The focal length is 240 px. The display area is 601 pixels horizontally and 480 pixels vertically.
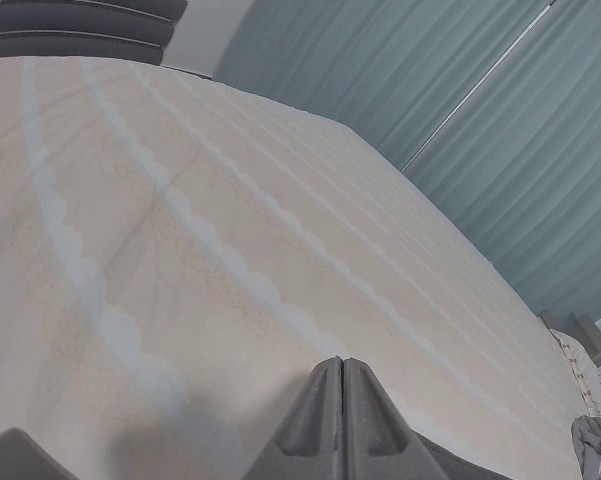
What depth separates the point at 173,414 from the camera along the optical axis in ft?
0.253

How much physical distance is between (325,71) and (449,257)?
1.362 m

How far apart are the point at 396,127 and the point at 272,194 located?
4.018 ft

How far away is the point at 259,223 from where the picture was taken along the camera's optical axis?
0.191 meters

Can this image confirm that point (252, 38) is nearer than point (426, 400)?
No

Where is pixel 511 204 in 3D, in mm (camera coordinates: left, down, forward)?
(-1126, -204, 959)

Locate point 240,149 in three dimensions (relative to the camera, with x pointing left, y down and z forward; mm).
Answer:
(71, -104, 267)

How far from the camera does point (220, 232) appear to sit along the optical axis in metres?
0.163

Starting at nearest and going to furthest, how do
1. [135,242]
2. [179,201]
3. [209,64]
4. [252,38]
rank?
[135,242]
[179,201]
[252,38]
[209,64]

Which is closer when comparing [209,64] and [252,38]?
[252,38]

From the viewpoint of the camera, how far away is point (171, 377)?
0.287ft

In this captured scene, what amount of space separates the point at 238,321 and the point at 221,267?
36 millimetres

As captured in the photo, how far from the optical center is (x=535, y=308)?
101.6cm

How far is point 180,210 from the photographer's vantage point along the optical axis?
0.156 metres

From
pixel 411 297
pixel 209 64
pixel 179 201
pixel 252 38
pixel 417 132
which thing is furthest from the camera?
pixel 209 64

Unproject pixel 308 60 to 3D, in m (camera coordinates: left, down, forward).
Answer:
(-0.010, -1.137, 1.296)

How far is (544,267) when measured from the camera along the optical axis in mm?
929

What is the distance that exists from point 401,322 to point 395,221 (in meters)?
0.238

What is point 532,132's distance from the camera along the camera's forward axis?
2.604 ft

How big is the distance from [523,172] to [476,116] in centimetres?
39.8

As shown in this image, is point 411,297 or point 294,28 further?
point 294,28

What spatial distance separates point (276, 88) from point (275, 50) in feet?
0.922

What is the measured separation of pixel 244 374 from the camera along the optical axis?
10.4 cm
